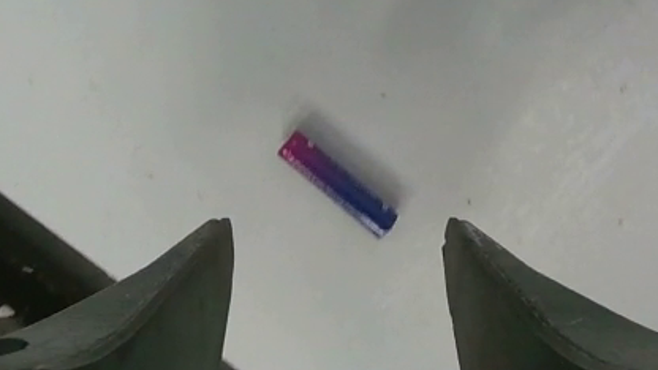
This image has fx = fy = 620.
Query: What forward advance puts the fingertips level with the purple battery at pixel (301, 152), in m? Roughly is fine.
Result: About 0.05 m
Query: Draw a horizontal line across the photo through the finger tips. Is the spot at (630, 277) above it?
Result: No
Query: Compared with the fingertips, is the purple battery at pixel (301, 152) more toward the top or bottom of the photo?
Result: Top
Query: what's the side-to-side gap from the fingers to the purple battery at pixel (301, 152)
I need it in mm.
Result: 12 mm left
